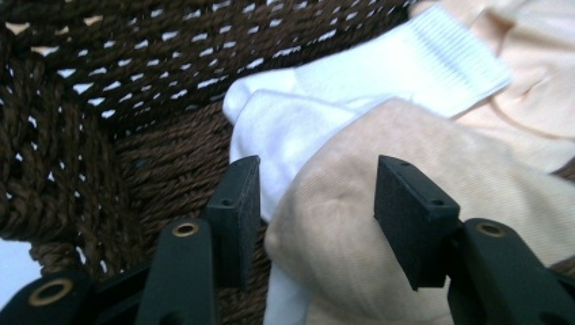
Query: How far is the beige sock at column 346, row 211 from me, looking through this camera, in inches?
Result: 4.4 inches
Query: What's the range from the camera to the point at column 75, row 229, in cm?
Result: 9.6 centimeters
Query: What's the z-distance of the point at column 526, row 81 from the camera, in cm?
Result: 16.2 centimeters
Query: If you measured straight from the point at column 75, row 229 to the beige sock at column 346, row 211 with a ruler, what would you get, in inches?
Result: 3.7 inches
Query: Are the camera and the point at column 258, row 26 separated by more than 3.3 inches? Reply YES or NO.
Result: YES
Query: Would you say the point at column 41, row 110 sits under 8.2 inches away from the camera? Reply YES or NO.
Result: YES
